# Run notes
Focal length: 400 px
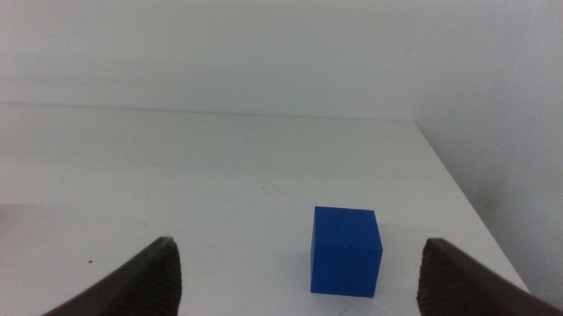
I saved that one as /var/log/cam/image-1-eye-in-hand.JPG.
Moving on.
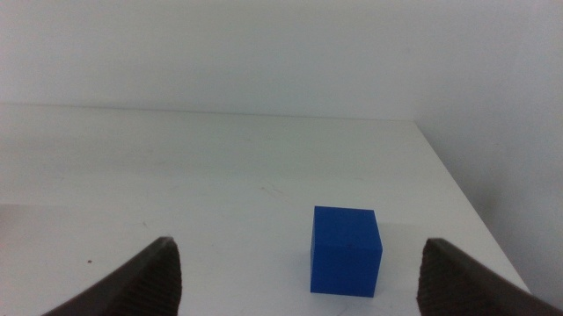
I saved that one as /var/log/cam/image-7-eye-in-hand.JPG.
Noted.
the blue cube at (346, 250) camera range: 286 millimetres
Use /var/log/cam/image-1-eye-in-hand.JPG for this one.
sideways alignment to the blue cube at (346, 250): Right by 41 millimetres
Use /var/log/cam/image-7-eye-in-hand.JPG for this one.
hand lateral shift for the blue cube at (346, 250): Right by 41 millimetres
